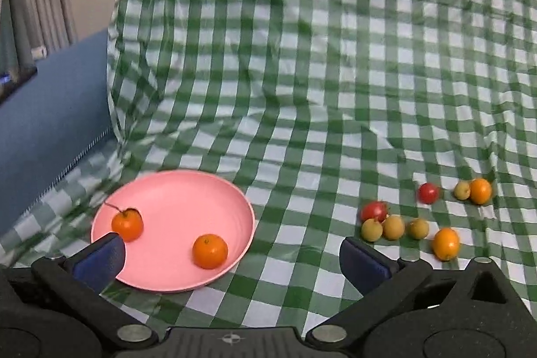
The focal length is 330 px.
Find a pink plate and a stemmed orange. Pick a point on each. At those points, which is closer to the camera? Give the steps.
Pink plate: pixel (187, 190), depth ≈ 45.0 cm
Stemmed orange: pixel (128, 224), depth ≈ 37.6 cm
Comparison: 37.6 < 45.0
Closer to the camera: stemmed orange
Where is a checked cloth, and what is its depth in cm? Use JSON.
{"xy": [324, 62], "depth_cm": 62.4}
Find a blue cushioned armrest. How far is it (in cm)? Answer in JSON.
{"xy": [6, 146], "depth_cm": 34.7}
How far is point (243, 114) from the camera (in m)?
0.625
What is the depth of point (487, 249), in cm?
32.4
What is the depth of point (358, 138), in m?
0.536
